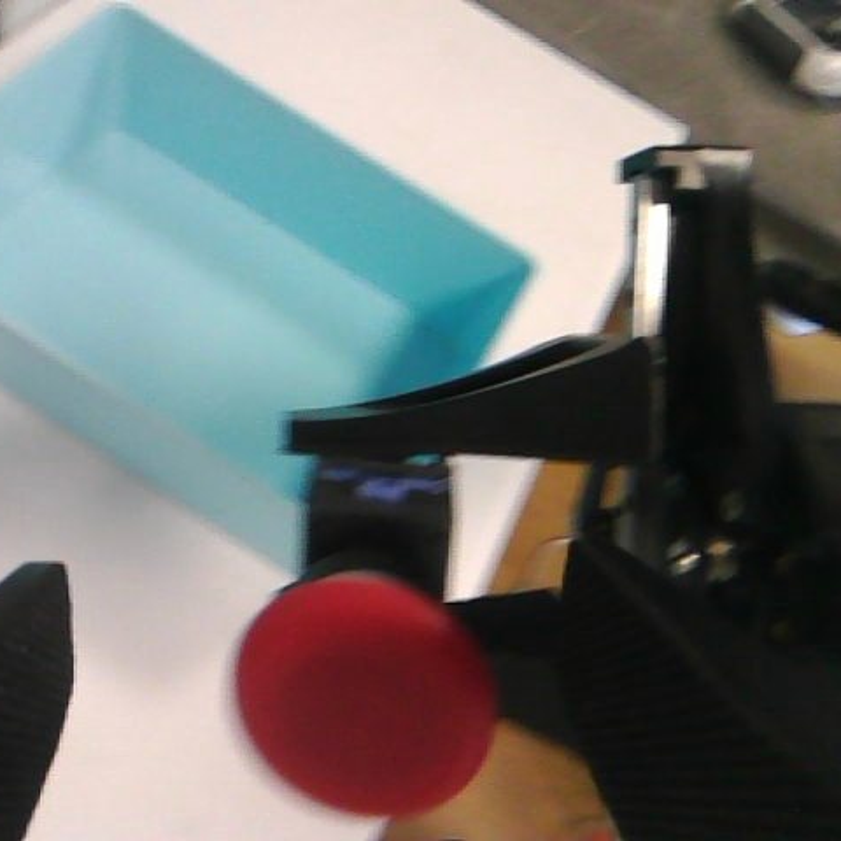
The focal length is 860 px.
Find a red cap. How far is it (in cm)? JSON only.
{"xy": [365, 687], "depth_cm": 13.1}
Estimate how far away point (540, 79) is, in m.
0.798
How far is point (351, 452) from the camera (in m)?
0.178
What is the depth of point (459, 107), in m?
0.744
